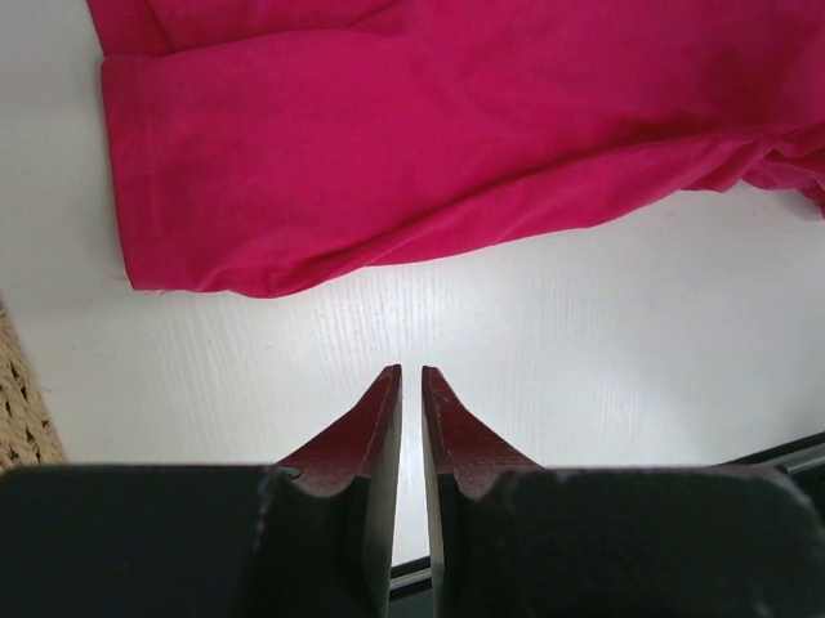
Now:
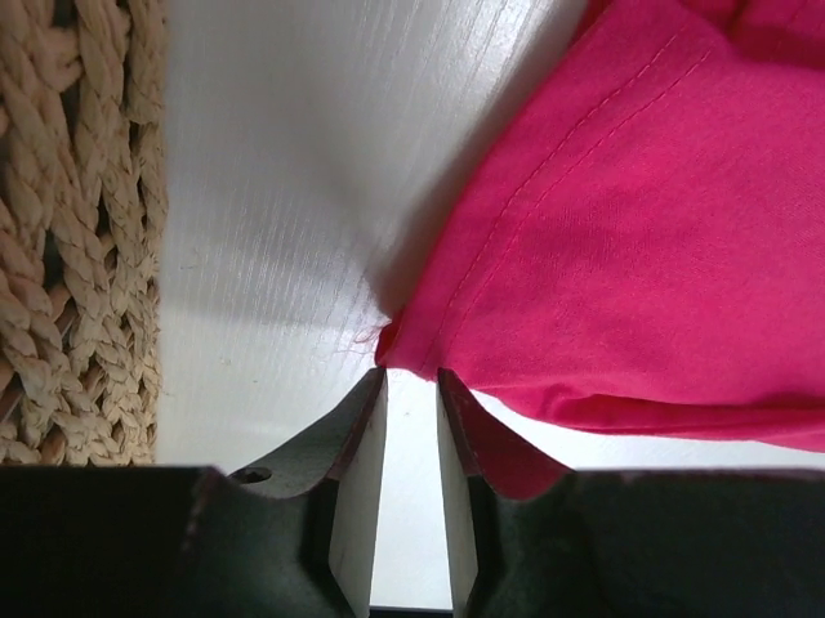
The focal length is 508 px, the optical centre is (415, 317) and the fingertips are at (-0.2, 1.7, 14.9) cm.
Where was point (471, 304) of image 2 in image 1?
[159, 227]
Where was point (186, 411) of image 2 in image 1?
[69, 402]
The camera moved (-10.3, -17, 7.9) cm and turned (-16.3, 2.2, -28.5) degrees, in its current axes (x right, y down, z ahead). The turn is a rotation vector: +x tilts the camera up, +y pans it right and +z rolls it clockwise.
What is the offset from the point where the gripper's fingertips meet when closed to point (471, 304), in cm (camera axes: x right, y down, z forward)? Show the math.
Match in image 1: (159, 227)
Lens distortion: small
Without the rotation = (159, 227) rotated by (16.3, -2.2, 28.5) degrees = (223, -73)
Shift in y = -73 - 304 = -377 px
Pixels from centre = -73 - 317 = -390 px
Depth = (focal length × move down - pixels from centre × move ahead) / shift = (508 × (-17) - (-390) × 7.9) / (-377) = (-8636 - (-3081)) / (-377) = -5555 / (-377) = 14.7 cm
Right of the camera = (x - centre x) × depth / focal length = (471 - 415) × 14.7 / 508 = 1.6 cm
Down from the camera = (y - centre y) × depth / focal length = (304 - 317) × 14.7 / 508 = -0.4 cm
From the fingertips = (right, down, depth) - fingertips = (1.6, -0.4, 14.7) - (-0.2, 1.7, 14.9) = (1.8, -2.1, -0.2) cm
Would the fingertips close on that exact spot? maybe
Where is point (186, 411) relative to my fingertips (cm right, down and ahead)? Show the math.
Match in image 1: (69, 402)
Lens distortion: small
Without the rotation = (69, 402) rotated by (16.3, -2.2, 28.5) degrees = (63, 69)
Shift in y = 69 - 411 = -342 px
Pixels from centre = 69 - 317 = -248 px
Depth = (focal length × move down - pixels from centre × move ahead) / shift = (508 × (-17) - (-248) × 7.9) / (-342) = (-8636 - (-1959.2)) / (-342) = -6676.8 / (-342) = 19.5 cm
Right of the camera = (x - centre x) × depth / focal length = (186 - 415) × 19.5 / 508 = -8.8 cm
Down from the camera = (y - centre y) × depth / focal length = (411 - 317) × 19.5 / 508 = 3.6 cm
From the fingertips = (right, down, depth) - fingertips = (-8.8, 3.6, 19.5) - (-0.2, 1.7, 14.9) = (-8.6, 1.9, 4.6) cm
Would the fingertips close on that exact spot? no
